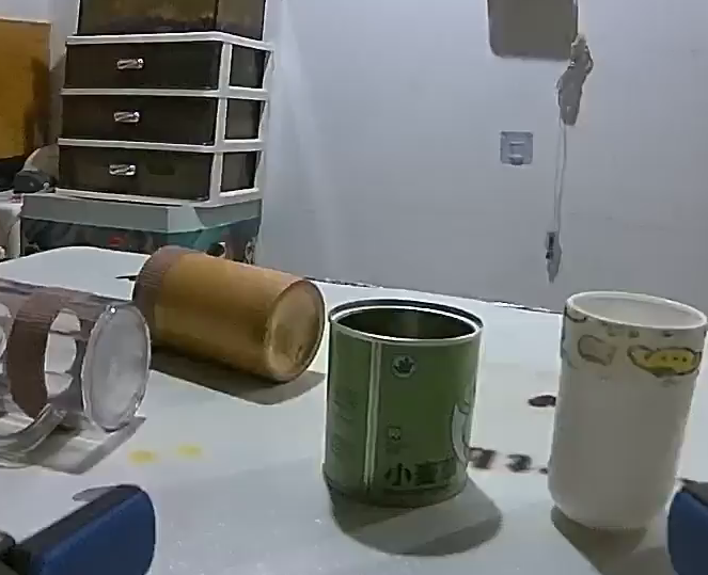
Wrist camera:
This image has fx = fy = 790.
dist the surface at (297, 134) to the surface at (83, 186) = 1.3 ft
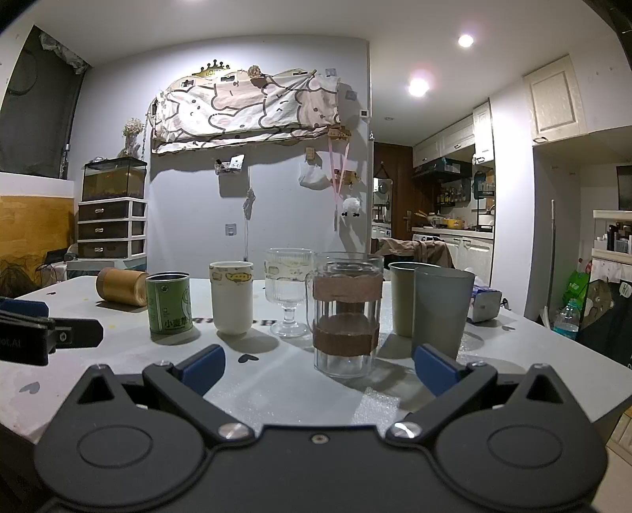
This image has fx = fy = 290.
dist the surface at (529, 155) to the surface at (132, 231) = 7.1 ft
